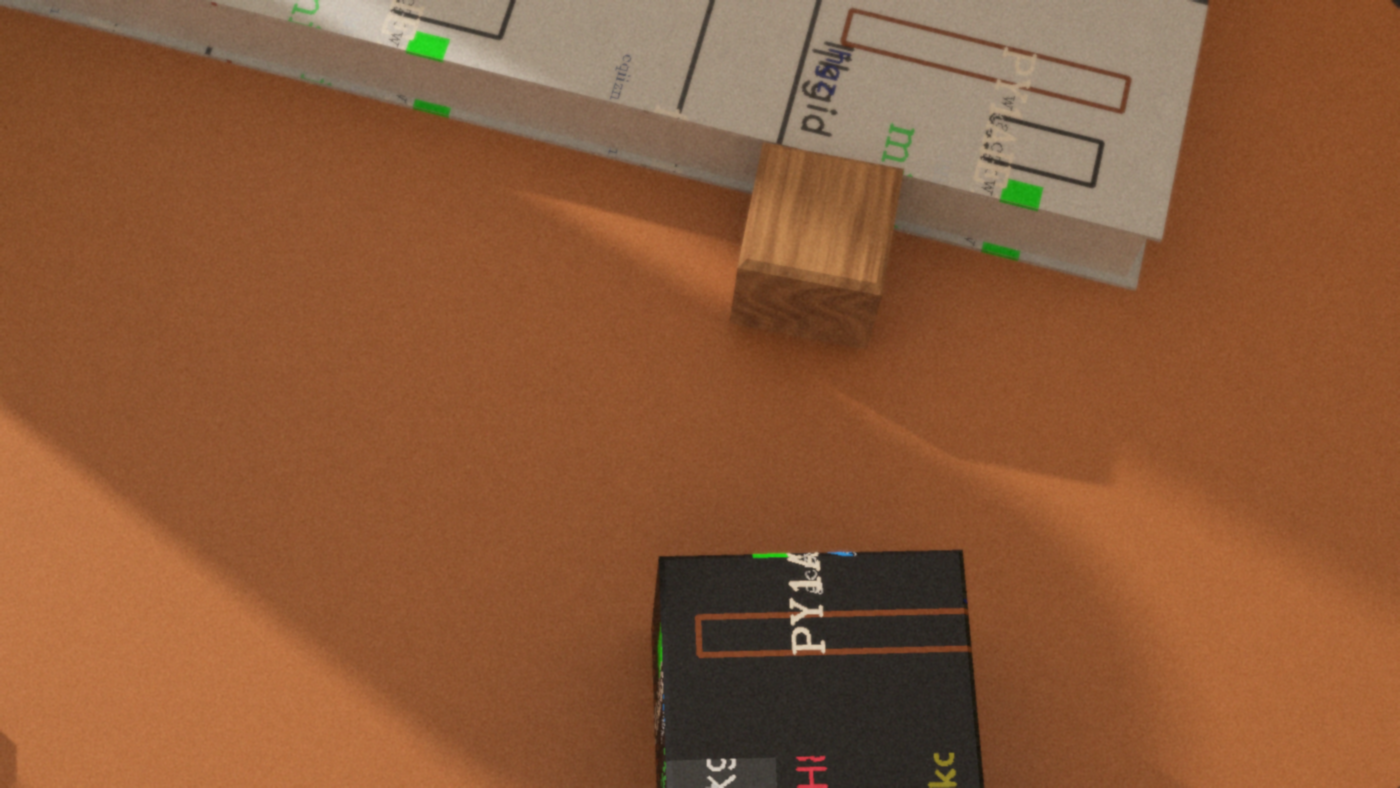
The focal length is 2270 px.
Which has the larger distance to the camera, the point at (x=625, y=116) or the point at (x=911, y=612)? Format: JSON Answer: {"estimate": "point at (x=625, y=116)"}
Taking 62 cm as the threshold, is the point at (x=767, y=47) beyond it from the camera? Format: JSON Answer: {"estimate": false}
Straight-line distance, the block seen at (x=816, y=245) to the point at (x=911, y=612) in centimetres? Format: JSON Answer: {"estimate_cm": 6.5}
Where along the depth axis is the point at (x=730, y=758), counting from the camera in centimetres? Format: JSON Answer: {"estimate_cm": 30.6}
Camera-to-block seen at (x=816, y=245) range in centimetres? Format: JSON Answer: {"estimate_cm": 35.1}
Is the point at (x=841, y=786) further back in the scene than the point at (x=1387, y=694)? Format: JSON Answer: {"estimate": false}
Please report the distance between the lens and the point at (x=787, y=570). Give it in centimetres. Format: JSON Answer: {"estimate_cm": 31.7}
